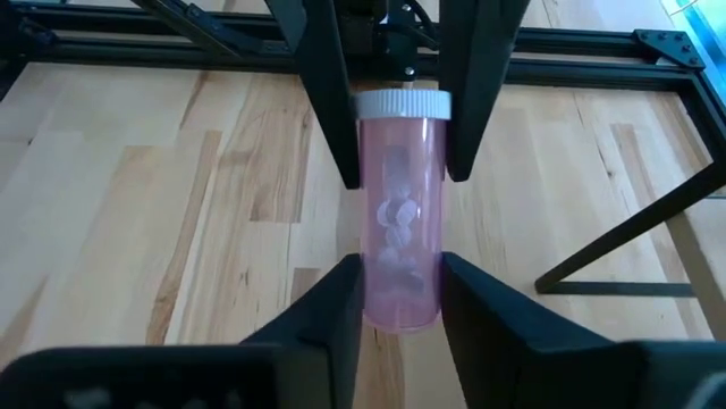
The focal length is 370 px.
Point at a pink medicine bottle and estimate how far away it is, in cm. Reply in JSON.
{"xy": [399, 227], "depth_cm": 10.2}
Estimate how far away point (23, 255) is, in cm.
29.0
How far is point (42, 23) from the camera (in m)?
0.393
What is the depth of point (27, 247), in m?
0.293
